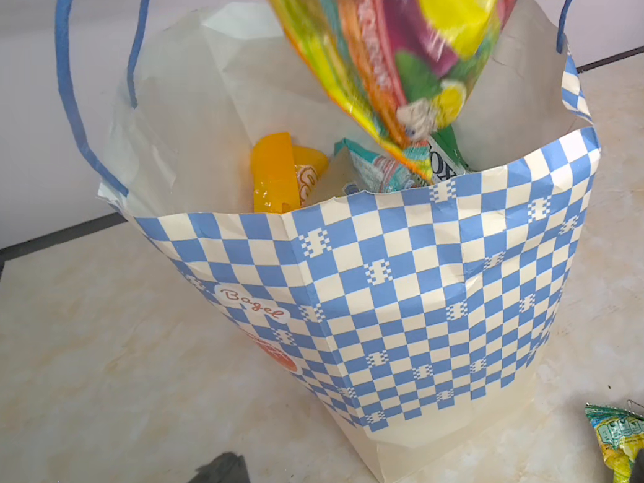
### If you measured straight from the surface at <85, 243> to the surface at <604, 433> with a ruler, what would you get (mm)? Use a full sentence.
Measured point to point, the surface at <85, 243> and the surface at <604, 433> are 632 mm apart.

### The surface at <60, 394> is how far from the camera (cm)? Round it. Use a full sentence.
From where the picture was taken, the surface at <60, 394> is about 49 cm away.

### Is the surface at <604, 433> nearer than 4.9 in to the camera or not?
no

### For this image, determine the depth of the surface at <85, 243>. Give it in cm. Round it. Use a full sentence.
From where the picture was taken, the surface at <85, 243> is about 63 cm away.

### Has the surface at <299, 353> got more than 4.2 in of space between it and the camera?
yes

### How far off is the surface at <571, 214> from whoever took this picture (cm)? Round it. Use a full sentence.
The surface at <571, 214> lies at roughly 19 cm from the camera.

